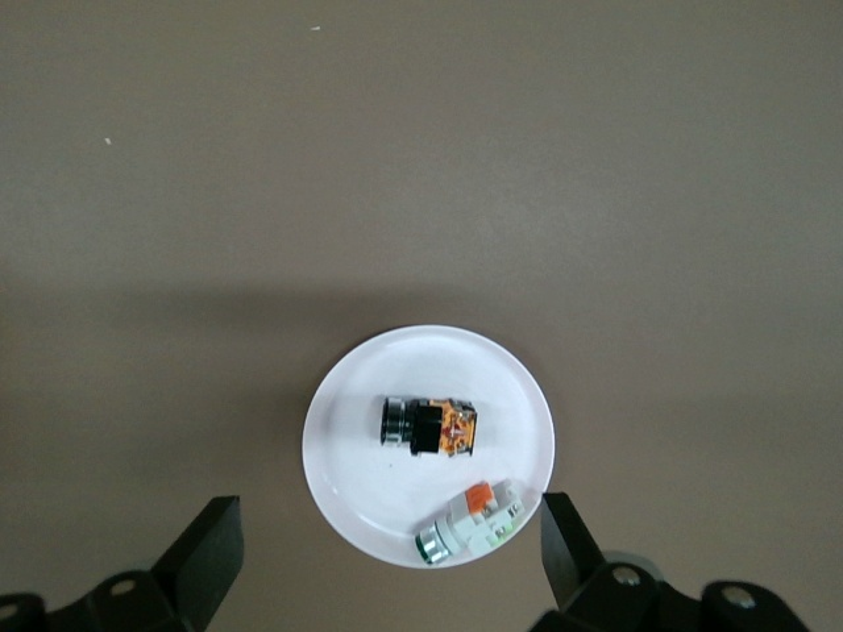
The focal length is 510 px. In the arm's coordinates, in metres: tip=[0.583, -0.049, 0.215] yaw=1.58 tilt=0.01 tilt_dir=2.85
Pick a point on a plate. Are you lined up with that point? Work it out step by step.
Plate: at (378, 494)
Going straight down, the gripper lands at: (405, 369)
Error right in the picture ~ -0.023 m
Error up in the picture ~ -0.098 m
Picture right, in the arm's axes = (cos(yaw), sin(yaw)) = (cos(1.58), sin(1.58)) = (-0.009, 1.000)
Picture up, in the arm's axes = (-sin(yaw), cos(yaw)) = (-1.000, -0.009)
Move = error right * picture right + error up * picture up = -0.023 * (-0.009, 1.000) + (-0.098) * (-1.000, -0.009) = (0.098, -0.022) m
New position = tip + move = (0.583, -0.049) + (0.098, -0.022) = (0.681, -0.071) m
Distance to move = sqrt(0.098**2 + (-0.022)**2) = 0.100 m
Lined up (within 0.02 m)? 0.100 >= 0.02, so no
